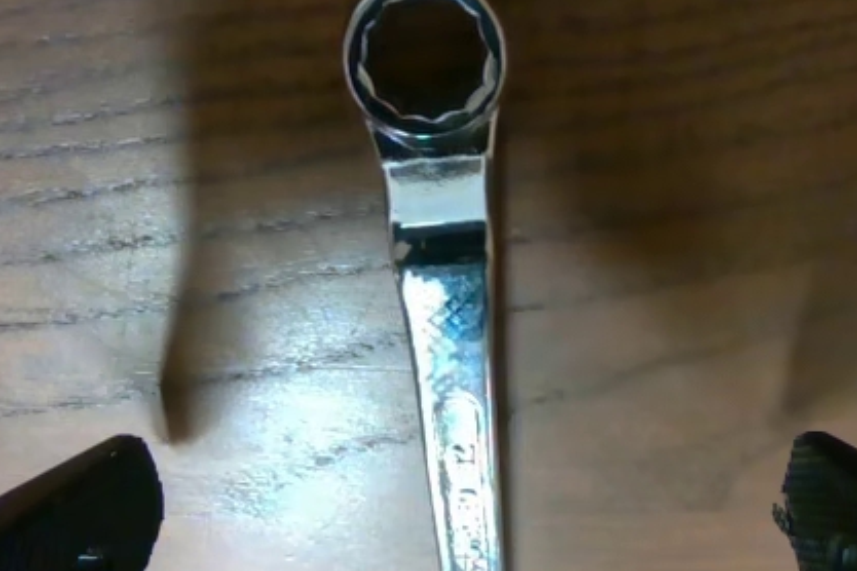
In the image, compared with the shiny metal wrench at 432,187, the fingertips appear lower.
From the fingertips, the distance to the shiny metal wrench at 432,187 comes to 4.5 cm.
